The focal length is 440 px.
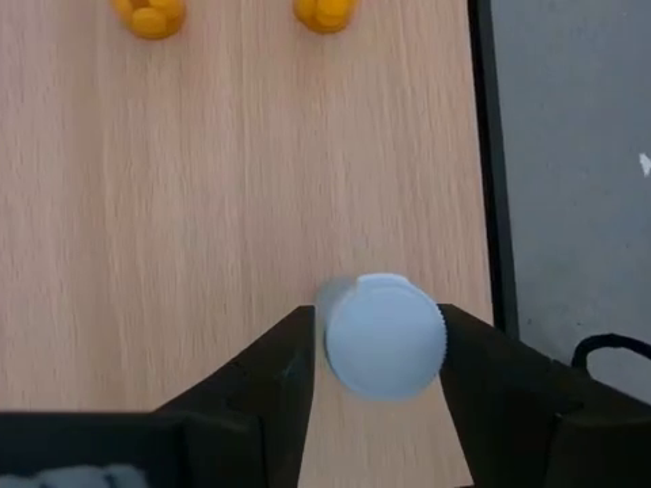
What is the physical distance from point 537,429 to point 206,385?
0.159ft

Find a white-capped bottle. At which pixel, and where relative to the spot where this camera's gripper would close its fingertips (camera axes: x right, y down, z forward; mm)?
(385,336), offset (2, 2, -11)

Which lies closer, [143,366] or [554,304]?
[143,366]

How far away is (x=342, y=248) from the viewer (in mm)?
151

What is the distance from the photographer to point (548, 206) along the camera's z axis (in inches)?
42.74

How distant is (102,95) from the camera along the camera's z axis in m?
0.144

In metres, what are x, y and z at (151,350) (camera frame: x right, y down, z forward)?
(-0.056, 0.034, 0.142)

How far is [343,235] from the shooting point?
0.151 meters

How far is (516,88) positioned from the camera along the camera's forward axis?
109.3cm

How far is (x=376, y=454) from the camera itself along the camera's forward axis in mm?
149

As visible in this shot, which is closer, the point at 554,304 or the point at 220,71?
the point at 220,71

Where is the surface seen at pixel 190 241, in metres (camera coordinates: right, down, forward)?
(-0.044, -0.001, 0.145)

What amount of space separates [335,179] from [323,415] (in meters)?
0.080

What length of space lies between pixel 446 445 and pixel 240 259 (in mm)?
96

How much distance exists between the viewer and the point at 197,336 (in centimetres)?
14.4

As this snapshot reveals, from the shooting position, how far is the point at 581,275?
3.569 feet
